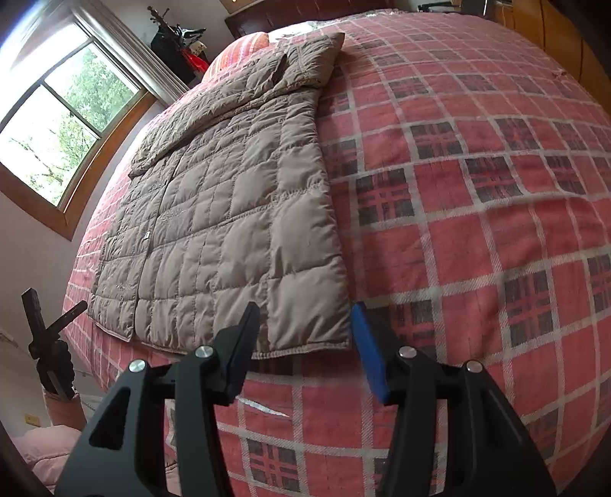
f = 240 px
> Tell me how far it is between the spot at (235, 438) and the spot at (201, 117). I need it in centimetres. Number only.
42.5
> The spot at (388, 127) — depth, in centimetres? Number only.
19.4
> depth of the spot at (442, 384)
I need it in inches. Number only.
2.4
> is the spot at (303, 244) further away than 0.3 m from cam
No
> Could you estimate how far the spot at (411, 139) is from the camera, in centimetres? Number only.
17.8
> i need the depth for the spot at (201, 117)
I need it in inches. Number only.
12.3
